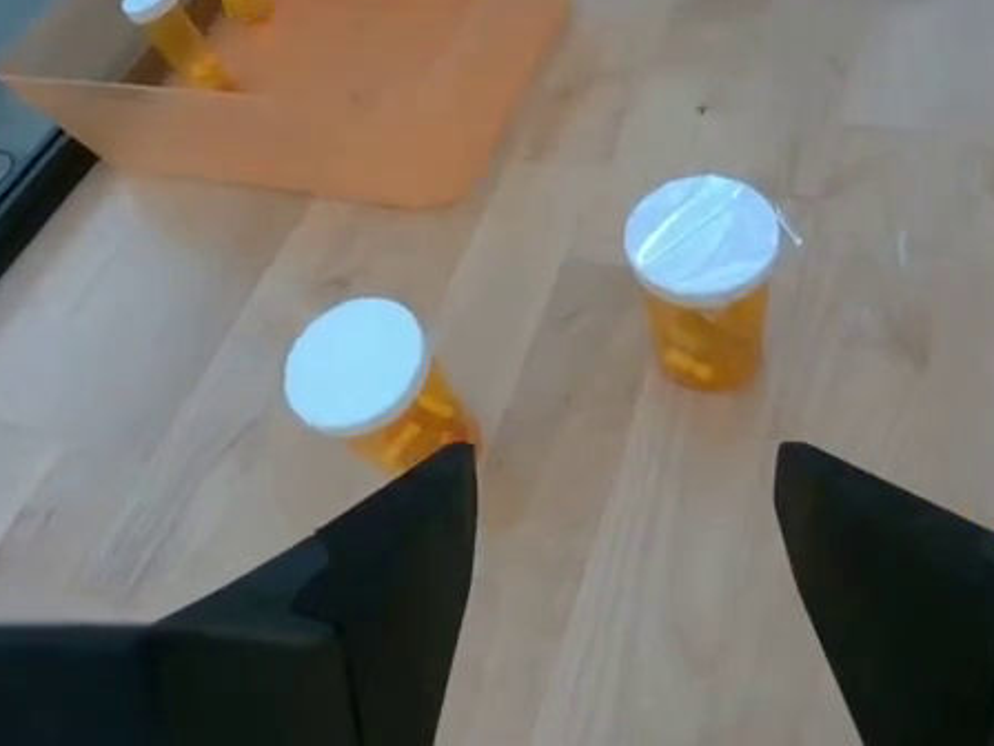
the orange tray at (384, 69) distance from lens - 39.5 cm
the white cap at (704, 227) z distance from camera - 21.2 cm
the white cap at (704, 227) - width - 4.4 cm
the bottle at (369, 391) distance to camera - 20.7 cm
